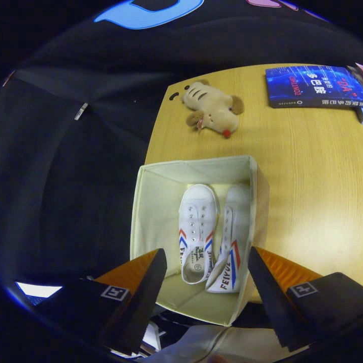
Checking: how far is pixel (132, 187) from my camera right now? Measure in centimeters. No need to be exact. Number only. 104
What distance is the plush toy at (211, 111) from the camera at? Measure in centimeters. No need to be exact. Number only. 39
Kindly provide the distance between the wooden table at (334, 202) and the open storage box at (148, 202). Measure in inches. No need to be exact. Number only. 15
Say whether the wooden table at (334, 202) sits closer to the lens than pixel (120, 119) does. Yep.
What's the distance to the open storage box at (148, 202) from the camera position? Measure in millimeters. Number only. 305
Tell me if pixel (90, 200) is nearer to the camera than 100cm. Yep.
